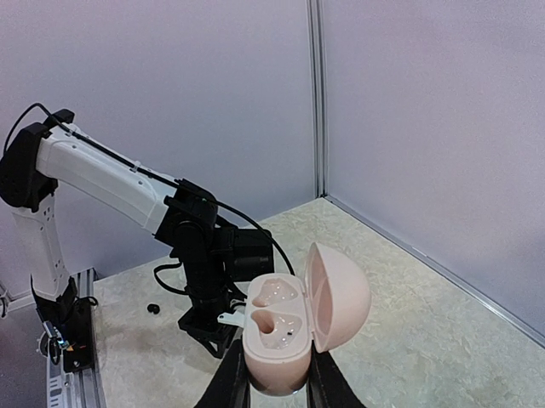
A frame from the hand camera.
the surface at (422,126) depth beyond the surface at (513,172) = 15.2 cm
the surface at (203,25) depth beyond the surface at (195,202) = 23.0 cm
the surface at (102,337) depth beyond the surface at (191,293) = 10.7 cm
